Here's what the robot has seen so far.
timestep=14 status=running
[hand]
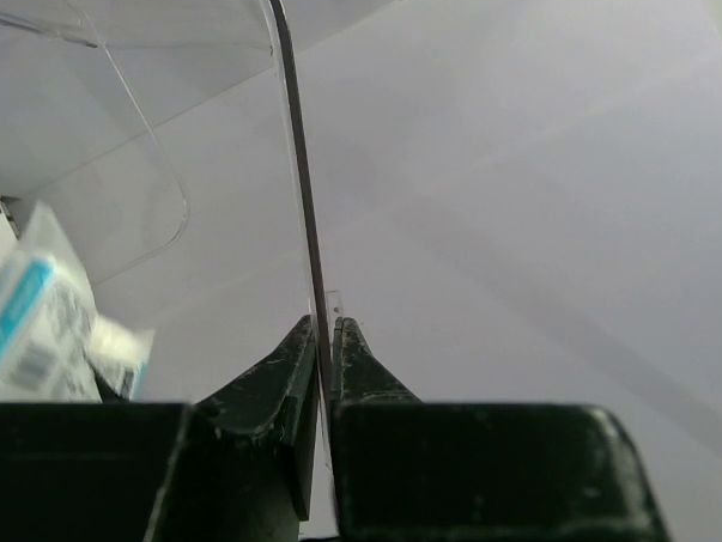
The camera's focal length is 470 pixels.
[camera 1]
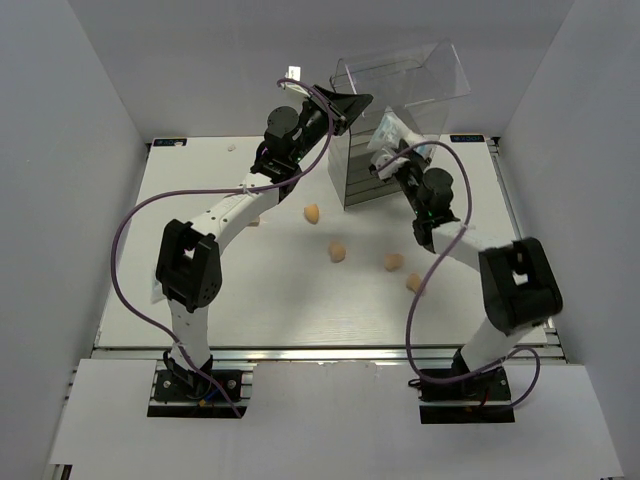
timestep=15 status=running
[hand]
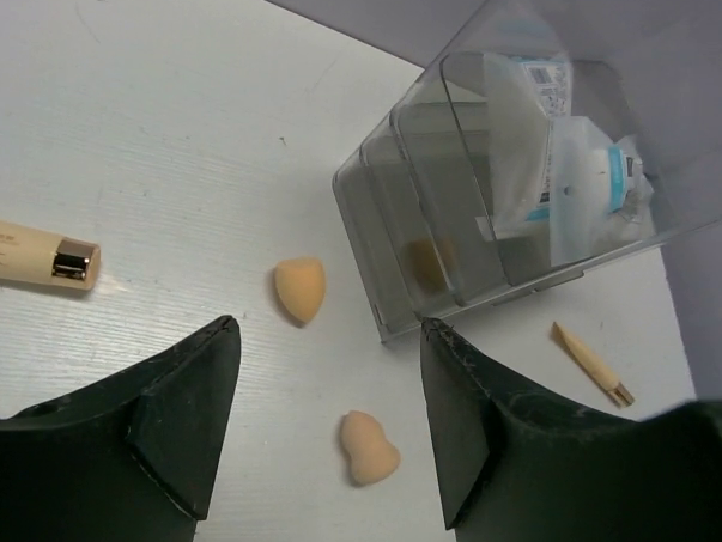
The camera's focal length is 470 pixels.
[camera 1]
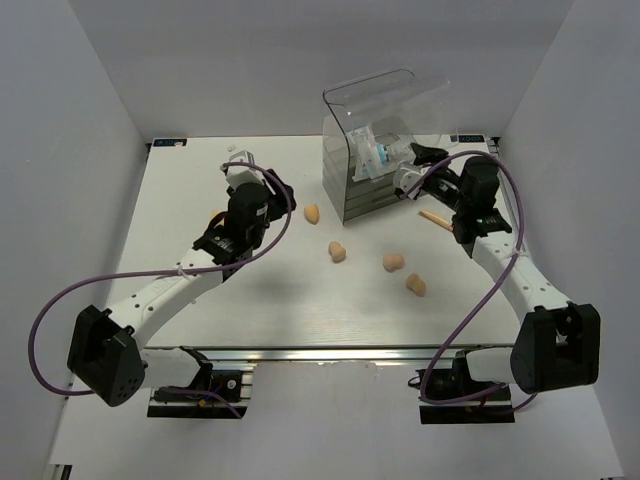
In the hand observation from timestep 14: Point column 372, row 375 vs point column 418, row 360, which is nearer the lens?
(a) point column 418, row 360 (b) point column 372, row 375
b
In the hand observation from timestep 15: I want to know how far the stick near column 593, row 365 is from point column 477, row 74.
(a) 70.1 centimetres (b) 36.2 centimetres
b
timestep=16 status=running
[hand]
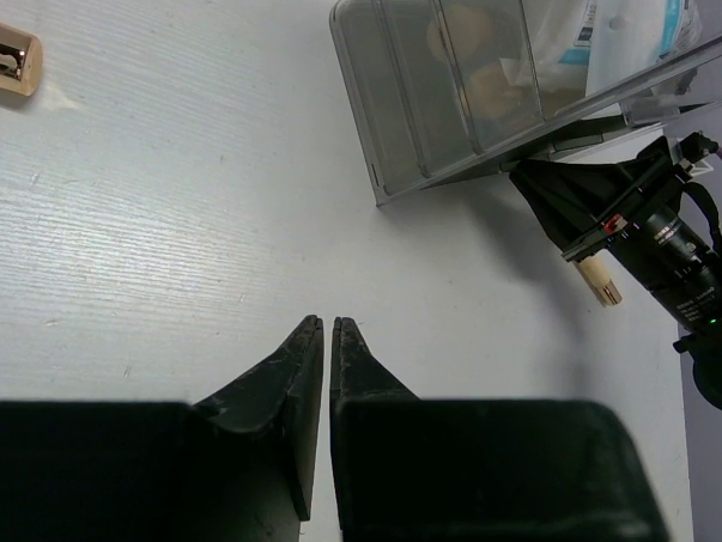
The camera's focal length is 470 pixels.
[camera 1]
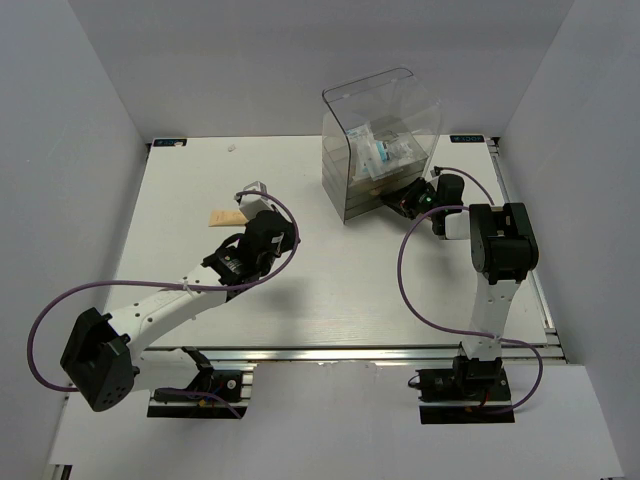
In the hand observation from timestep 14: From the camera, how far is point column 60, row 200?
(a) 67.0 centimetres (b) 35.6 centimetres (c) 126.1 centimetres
a
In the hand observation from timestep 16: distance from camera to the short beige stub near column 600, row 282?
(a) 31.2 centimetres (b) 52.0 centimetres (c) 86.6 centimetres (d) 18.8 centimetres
b
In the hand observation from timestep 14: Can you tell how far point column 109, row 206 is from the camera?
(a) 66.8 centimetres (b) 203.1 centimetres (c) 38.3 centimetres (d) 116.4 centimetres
a
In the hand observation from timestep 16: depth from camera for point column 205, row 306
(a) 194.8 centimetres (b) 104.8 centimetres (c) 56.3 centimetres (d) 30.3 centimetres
d
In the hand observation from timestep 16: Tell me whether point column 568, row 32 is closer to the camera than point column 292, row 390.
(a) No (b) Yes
a
